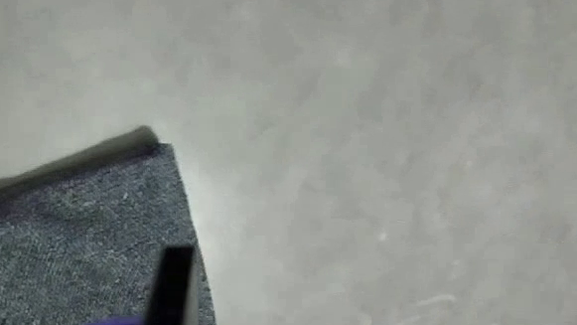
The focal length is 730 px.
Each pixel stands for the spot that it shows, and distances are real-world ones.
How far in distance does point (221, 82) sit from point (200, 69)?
0.023 metres

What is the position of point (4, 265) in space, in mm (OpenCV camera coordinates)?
(-204, 74, 515)

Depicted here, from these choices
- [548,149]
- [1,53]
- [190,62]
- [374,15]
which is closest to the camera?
[1,53]

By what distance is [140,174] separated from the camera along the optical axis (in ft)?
1.793

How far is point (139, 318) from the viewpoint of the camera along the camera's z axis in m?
0.570

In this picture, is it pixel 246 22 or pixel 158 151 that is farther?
pixel 246 22

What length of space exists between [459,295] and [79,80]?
47.0cm

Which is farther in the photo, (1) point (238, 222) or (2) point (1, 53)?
(1) point (238, 222)

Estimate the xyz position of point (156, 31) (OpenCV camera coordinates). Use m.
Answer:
(-0.103, -0.102, 0.570)

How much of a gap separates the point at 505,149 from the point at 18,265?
20.03 inches

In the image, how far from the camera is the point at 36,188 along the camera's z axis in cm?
51.9

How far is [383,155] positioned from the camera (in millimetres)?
705

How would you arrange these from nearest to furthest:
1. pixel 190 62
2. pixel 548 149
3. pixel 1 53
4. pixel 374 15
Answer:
pixel 1 53
pixel 190 62
pixel 374 15
pixel 548 149

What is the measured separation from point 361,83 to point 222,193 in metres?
0.166

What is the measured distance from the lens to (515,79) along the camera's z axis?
772 mm

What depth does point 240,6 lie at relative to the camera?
23.67 inches

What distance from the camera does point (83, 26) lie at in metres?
0.541

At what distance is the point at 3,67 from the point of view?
51.9 cm

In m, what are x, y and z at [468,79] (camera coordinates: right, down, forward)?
(0.179, -0.083, 0.739)

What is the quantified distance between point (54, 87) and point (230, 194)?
17.5 centimetres

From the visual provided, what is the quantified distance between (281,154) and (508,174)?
285 millimetres

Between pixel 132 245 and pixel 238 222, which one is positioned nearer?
pixel 132 245

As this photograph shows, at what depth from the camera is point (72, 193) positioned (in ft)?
1.717
